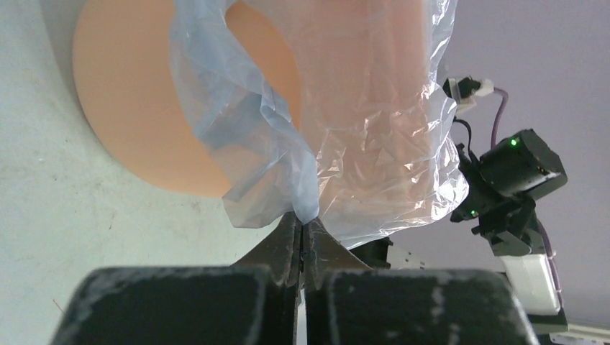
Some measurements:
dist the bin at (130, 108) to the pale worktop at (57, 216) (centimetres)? Best guess: 10 cm.
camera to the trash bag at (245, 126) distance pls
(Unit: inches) I'd estimate 5 in.
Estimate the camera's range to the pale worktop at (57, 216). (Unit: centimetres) Depth: 22 cm.
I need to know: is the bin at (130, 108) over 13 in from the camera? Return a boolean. False
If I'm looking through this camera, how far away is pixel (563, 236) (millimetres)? Around 719 mm.
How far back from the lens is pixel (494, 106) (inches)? Approximately 28 in.
